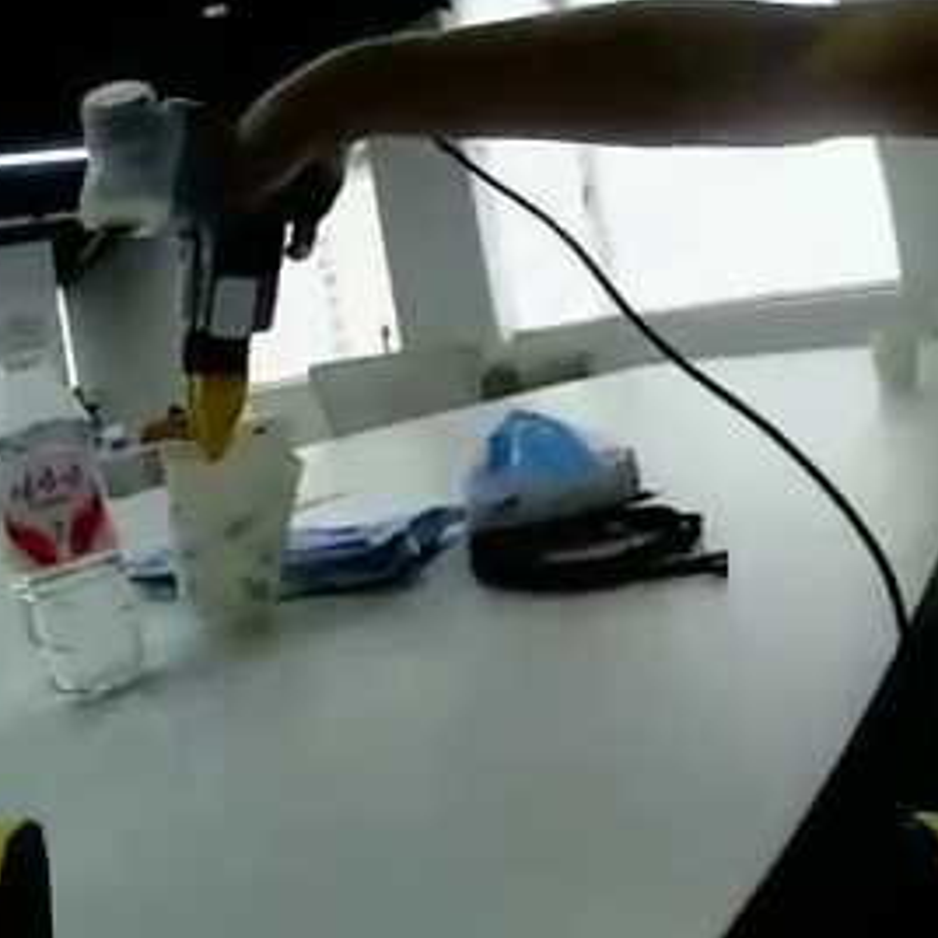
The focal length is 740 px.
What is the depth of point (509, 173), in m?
3.091
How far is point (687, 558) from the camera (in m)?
0.343
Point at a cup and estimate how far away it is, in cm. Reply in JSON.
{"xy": [229, 505], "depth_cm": 34.9}
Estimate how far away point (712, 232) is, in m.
2.523
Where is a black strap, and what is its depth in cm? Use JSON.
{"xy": [579, 561], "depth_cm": 34.9}
